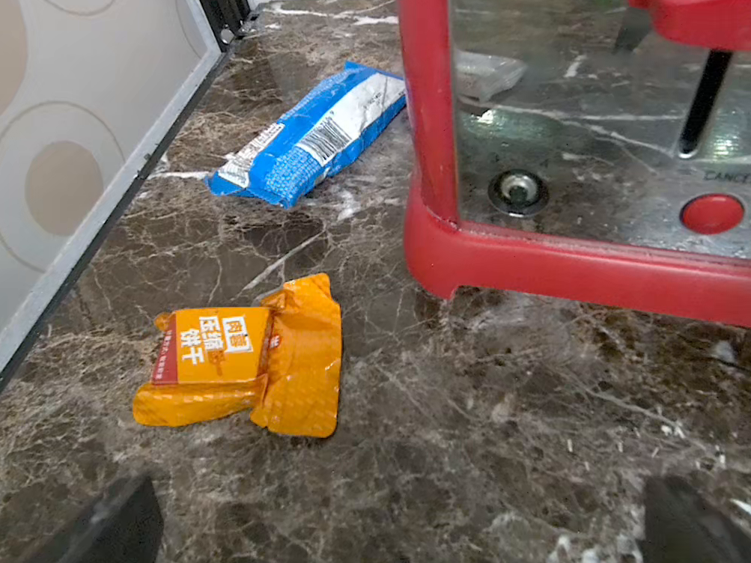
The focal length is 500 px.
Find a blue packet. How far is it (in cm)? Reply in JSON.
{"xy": [320, 136], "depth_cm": 26.9}
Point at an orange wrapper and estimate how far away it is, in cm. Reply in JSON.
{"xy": [240, 358], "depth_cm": 19.2}
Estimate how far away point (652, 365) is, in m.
0.19
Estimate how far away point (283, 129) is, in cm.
27.0
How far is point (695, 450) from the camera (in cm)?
16.6
